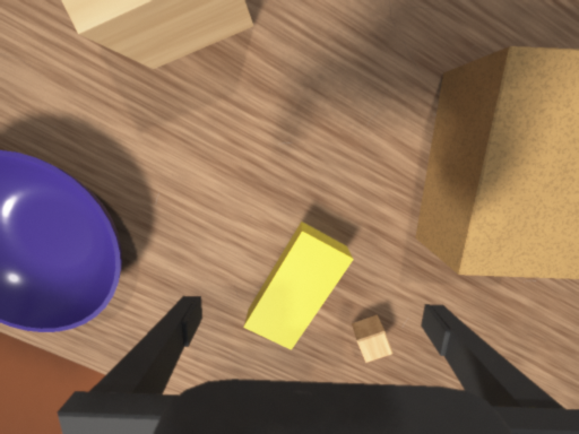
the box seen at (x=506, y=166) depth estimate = 13.3cm.
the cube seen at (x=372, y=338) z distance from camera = 20.2cm.
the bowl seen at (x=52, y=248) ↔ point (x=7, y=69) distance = 11.6cm.
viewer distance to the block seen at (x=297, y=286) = 19.0cm.
